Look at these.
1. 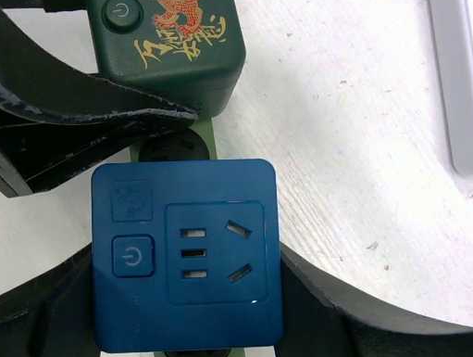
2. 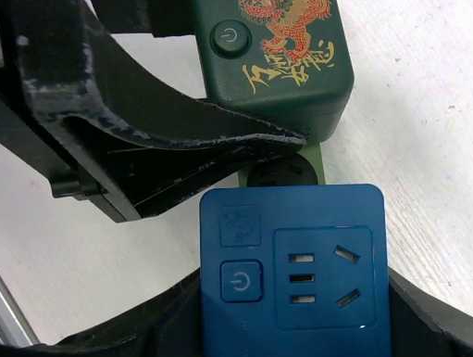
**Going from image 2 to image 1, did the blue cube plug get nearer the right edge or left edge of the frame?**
Left edge.

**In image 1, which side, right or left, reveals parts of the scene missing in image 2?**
Right.

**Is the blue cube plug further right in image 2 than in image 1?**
Yes.

